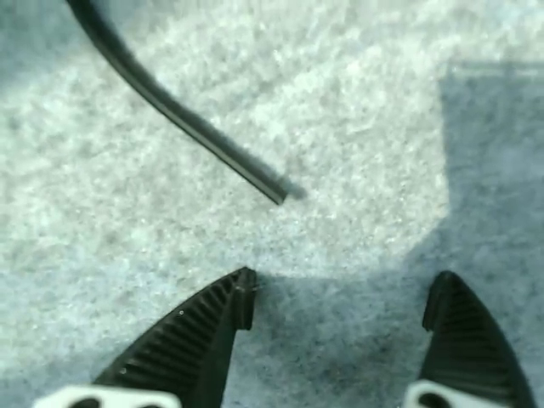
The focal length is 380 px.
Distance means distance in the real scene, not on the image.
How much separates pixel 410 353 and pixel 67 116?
119 millimetres

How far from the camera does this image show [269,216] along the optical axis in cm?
10.2

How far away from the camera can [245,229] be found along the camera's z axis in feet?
0.340

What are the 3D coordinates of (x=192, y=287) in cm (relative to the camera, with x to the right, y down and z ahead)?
(-2.6, 2.4, 11.2)

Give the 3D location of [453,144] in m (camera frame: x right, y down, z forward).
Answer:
(0.041, -0.014, 0.092)

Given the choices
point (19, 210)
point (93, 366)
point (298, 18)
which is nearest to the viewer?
point (298, 18)

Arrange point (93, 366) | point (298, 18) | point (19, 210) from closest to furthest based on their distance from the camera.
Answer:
point (298, 18)
point (19, 210)
point (93, 366)

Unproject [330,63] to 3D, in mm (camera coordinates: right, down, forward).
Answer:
(11, -31, 86)

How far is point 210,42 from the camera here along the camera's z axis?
0.084m

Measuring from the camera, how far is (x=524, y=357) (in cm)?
12.1

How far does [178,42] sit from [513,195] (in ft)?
0.290

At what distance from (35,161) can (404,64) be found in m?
0.092

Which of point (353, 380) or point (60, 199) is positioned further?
point (353, 380)

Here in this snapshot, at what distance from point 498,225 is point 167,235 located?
8.8 centimetres

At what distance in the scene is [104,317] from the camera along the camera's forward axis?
4.64 inches

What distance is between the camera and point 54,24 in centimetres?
8.3

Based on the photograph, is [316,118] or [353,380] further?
[353,380]

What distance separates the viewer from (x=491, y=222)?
100 mm

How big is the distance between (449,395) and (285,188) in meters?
0.057

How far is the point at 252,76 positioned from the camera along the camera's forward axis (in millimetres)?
87

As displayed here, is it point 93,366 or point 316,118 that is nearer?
point 316,118

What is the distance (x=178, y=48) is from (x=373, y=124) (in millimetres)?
47

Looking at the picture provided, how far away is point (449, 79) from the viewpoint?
8.6 cm
